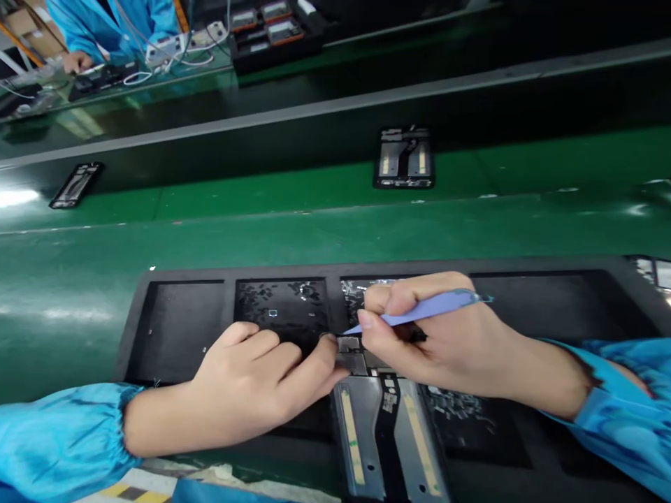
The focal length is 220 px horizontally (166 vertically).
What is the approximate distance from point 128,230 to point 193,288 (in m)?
0.20

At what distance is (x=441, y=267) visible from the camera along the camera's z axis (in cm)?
28.8

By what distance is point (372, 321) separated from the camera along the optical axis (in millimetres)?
172

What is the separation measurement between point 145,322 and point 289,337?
0.605ft

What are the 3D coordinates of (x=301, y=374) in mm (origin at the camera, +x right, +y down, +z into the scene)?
(-22, 115, 158)

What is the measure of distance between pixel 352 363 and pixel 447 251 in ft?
0.65

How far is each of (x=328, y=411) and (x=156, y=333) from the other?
0.21 meters

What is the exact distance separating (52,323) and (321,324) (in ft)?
1.29

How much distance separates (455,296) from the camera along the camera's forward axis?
0.14 metres

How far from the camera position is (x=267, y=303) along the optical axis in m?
0.25

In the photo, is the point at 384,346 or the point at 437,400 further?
the point at 437,400

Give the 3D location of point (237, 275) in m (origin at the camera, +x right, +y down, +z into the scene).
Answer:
(-0.113, 0.039, 0.247)

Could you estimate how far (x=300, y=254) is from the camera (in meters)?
0.30

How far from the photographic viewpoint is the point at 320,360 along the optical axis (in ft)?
0.56

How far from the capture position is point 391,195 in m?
0.38

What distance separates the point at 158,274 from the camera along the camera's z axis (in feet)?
0.76

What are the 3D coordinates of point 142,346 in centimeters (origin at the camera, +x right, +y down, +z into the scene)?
(-22.3, 15.5, 20.4)

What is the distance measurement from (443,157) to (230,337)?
437mm

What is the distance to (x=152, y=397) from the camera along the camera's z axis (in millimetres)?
145
